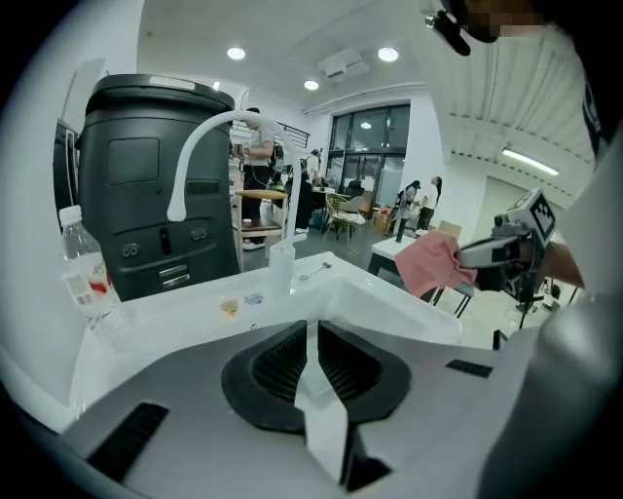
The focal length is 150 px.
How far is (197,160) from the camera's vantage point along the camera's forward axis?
0.353 metres

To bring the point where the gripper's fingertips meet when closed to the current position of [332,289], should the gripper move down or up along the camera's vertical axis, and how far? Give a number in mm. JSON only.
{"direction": "down", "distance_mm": 74}

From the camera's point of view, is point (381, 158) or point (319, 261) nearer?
point (319, 261)

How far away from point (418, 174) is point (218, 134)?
17.119ft

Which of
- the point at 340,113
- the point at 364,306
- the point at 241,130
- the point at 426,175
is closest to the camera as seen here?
the point at 364,306

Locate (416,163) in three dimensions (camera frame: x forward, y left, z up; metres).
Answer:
(3.622, -3.219, 2.670)

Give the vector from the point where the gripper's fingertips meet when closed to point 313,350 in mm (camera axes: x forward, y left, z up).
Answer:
(222, 5, -207)

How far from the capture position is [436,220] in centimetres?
358.6

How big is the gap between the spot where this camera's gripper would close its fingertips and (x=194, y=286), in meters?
0.311

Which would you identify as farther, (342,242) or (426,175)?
(426,175)

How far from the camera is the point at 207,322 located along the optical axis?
0.226 meters

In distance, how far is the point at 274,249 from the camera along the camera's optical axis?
300 mm

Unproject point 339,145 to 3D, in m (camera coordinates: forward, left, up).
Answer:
(5.713, -1.186, 4.620)

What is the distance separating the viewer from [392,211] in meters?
3.885

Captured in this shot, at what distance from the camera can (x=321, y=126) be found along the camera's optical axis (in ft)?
18.658

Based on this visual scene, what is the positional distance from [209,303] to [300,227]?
242.5 centimetres

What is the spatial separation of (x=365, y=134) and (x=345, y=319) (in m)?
6.777

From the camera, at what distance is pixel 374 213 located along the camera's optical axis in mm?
4354

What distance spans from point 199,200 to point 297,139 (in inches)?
288.74

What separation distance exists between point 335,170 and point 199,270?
6783 mm

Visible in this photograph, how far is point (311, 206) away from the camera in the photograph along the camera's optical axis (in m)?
2.537

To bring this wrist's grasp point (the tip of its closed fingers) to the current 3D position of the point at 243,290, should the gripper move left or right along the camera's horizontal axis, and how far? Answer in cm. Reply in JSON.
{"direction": "left", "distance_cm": 17.1}

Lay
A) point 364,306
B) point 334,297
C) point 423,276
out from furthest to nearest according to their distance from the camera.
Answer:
point 334,297 > point 364,306 > point 423,276

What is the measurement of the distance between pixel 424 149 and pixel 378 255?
497.9 centimetres

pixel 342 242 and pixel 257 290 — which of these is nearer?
pixel 257 290

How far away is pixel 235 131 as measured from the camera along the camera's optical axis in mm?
4191

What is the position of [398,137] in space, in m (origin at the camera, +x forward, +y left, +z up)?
(3.976, -3.013, 3.899)
